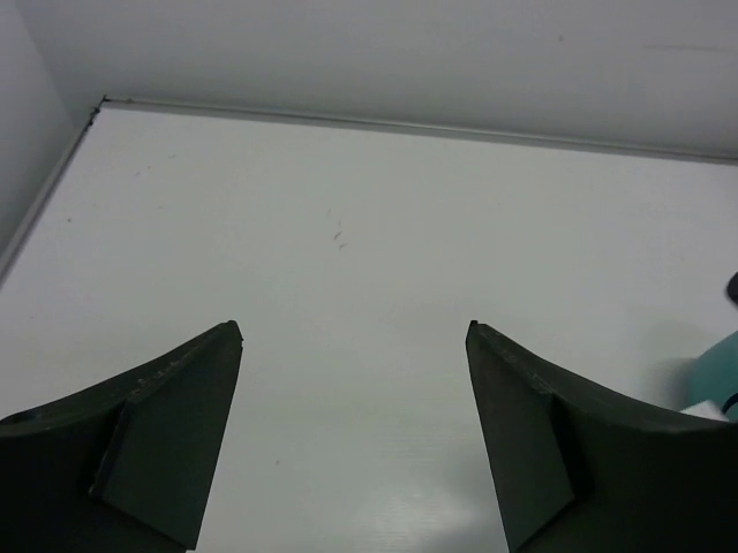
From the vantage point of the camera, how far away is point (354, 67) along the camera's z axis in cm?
67.2

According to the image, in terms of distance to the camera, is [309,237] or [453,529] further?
[309,237]

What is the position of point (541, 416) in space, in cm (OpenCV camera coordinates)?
(3.3, 2.7, 8.8)

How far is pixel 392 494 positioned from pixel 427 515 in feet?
0.111

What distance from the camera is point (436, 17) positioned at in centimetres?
62.0

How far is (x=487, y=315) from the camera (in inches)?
20.27

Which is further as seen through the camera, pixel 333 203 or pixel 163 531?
pixel 333 203

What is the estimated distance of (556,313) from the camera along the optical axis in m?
0.527

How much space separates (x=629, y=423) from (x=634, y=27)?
2.500 feet

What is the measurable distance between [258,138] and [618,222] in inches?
20.68

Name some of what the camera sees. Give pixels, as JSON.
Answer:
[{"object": "teal cup", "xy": [721, 366]}]

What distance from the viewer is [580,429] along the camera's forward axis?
0.072 m

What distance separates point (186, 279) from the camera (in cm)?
49.8

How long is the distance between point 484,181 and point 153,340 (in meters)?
0.475

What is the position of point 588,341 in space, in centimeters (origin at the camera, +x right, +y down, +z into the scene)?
(24.4, 7.3, 50.9)

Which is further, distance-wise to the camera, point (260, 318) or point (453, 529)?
point (260, 318)

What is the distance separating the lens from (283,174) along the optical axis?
0.612 metres

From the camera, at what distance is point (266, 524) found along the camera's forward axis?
36.9 cm
